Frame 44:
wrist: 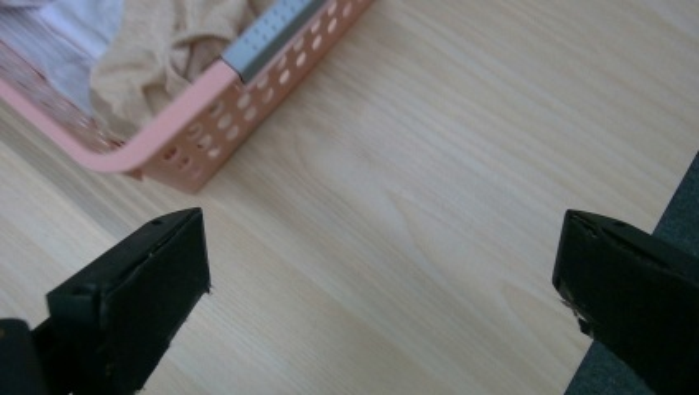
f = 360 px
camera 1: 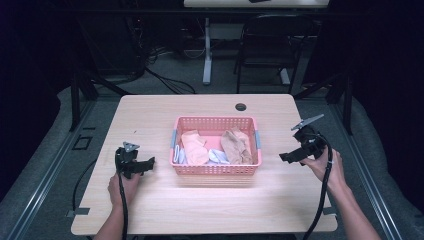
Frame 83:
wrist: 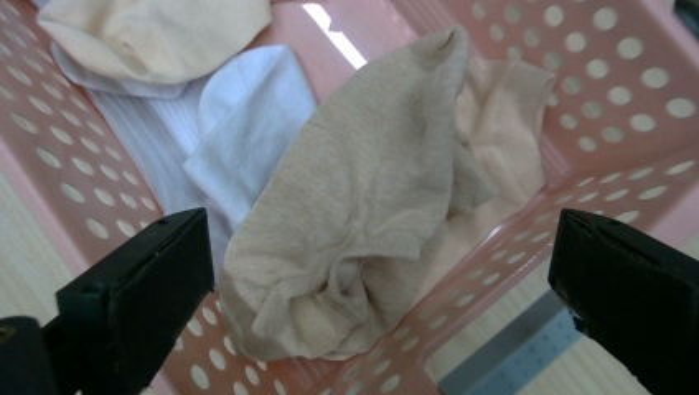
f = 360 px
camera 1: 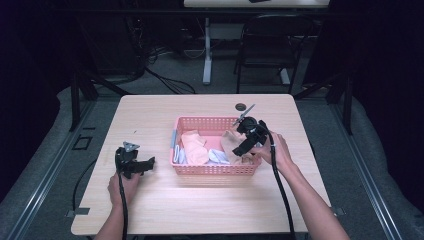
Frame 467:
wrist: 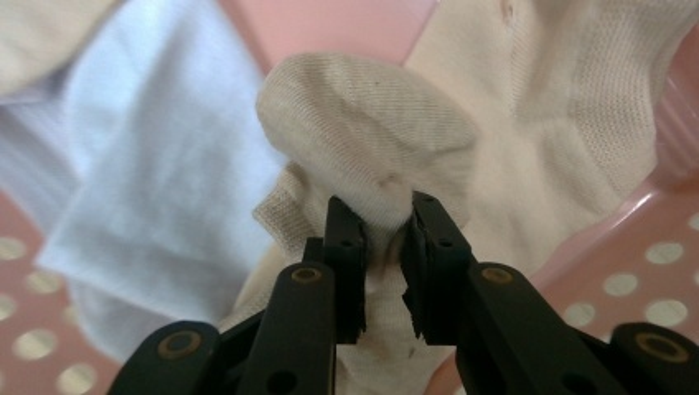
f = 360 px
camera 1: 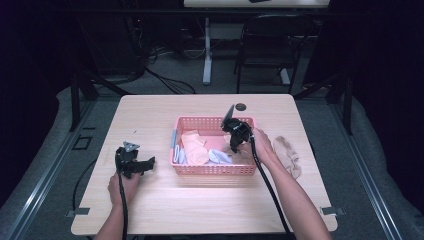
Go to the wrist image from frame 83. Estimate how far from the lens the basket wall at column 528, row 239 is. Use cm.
16.8

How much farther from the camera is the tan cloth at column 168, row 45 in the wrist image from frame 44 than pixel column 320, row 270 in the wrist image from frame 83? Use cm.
4.1

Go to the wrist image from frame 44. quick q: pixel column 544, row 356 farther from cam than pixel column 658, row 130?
no

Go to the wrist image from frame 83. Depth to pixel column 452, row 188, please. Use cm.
17.0

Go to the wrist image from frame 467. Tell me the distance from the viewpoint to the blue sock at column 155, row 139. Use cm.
10.0

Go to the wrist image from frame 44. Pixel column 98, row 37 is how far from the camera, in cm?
20.6

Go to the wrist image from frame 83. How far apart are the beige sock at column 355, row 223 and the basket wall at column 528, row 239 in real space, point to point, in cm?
8.2

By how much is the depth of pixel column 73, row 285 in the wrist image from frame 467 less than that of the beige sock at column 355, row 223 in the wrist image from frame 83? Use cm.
4.6

